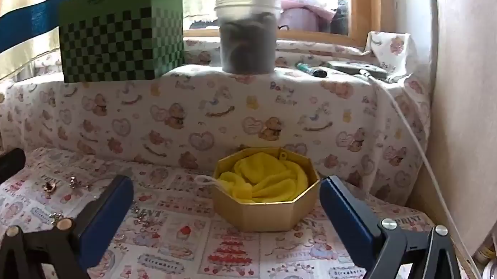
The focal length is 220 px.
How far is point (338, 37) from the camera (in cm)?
38.5
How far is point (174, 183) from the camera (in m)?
0.29
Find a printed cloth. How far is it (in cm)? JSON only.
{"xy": [175, 272], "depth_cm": 15.3}
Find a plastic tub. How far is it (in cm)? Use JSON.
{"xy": [247, 20], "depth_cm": 26.4}
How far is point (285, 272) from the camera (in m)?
0.15
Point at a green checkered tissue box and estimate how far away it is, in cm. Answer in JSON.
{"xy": [118, 32], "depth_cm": 24.4}
